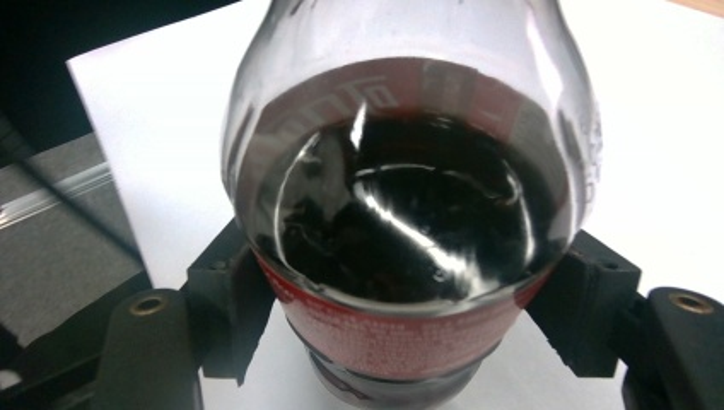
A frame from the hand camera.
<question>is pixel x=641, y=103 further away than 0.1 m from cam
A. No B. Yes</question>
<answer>B.</answer>
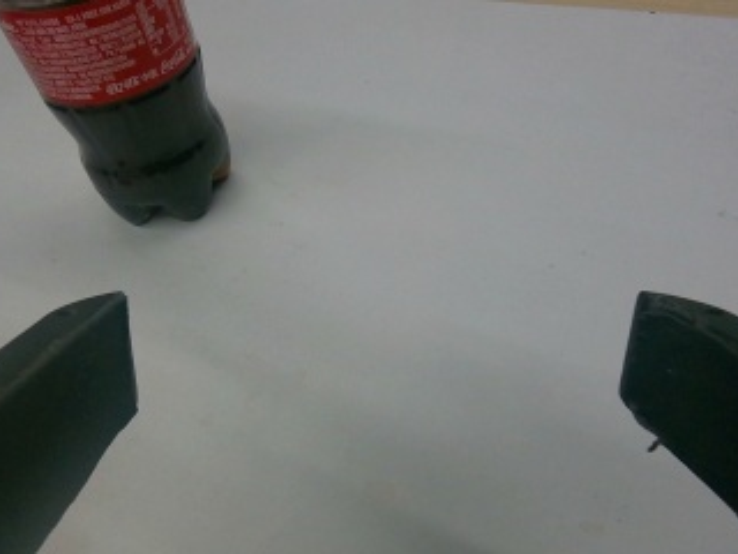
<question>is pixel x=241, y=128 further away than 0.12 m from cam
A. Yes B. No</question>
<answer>A.</answer>
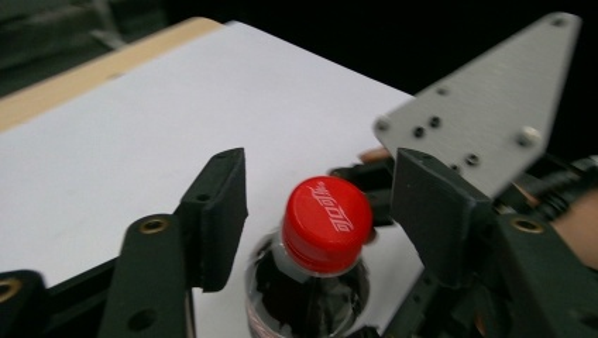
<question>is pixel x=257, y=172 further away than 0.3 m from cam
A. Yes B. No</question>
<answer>A.</answer>
